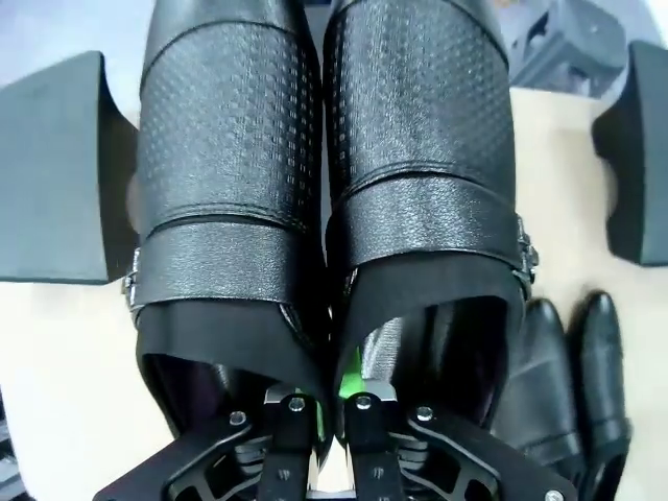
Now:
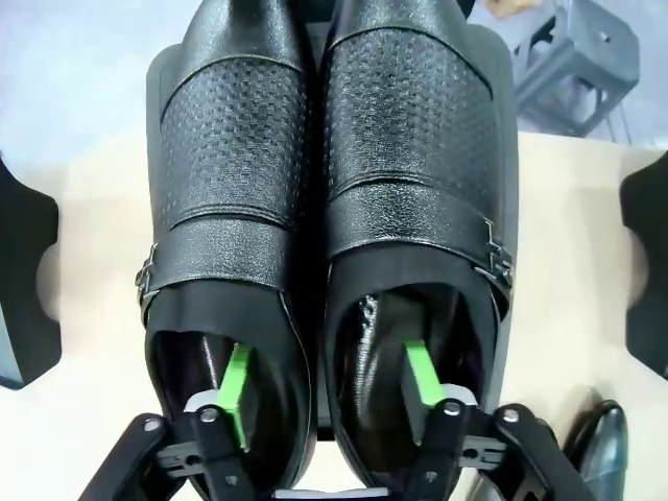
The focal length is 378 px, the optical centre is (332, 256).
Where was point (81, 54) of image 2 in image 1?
[107, 48]
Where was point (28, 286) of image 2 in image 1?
[118, 202]
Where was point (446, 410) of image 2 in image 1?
on the gripper
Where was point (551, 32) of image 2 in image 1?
[545, 27]
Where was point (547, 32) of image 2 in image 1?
[542, 27]
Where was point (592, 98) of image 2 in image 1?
[586, 86]
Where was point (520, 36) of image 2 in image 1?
[517, 31]
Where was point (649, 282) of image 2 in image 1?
[619, 195]
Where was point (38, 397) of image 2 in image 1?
[105, 313]
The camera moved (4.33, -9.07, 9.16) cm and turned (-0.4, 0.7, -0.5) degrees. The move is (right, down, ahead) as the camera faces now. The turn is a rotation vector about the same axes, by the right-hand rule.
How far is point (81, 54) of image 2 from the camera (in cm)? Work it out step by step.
Same point in image 1: (107, 48)
Lens distortion: too large to triangulate
Depth ≈ 111.3 cm
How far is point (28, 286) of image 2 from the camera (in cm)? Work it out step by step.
Same point in image 1: (118, 202)
Lens distortion: too large to triangulate
Depth ≈ 26.5 cm
